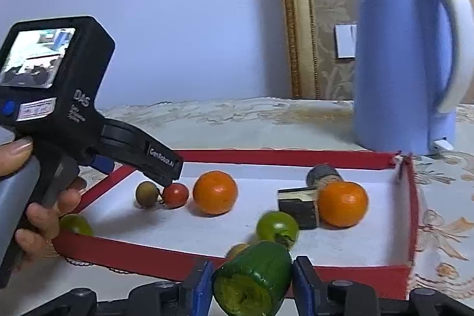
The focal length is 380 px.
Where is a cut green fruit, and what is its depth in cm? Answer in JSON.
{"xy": [252, 282], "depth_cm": 12.4}
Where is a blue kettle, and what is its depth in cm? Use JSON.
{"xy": [415, 43], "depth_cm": 40.4}
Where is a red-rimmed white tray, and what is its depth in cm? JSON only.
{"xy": [168, 255], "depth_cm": 26.6}
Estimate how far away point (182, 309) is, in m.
0.094
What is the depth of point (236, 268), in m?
0.126
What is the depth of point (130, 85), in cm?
113.9
